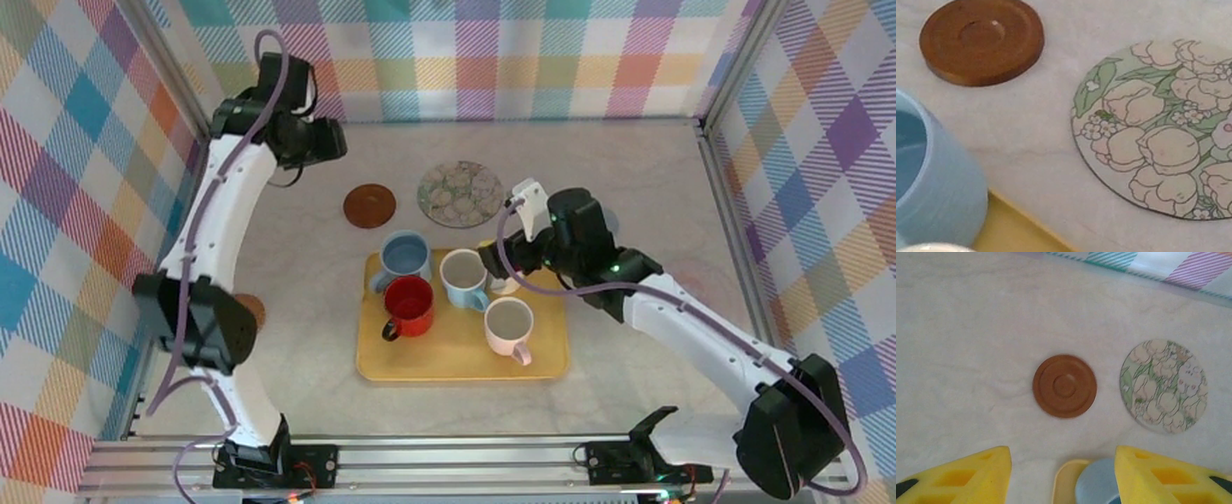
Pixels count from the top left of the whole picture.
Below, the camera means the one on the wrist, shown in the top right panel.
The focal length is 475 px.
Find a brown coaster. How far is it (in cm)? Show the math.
Pixel: (982, 39)
Opposite edges: (919, 39), (1044, 39)
Size in pixels = 1044 - 919 = 125 px
True size ≈ 11.2 cm
Depth = focal length × true size / size in pixels = 475 × 11.2 / 125 = 42.6 cm
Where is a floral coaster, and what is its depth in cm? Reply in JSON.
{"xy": [1189, 126], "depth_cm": 37.3}
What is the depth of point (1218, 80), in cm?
39.8
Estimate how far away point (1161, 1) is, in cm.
45.4
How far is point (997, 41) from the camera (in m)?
0.417
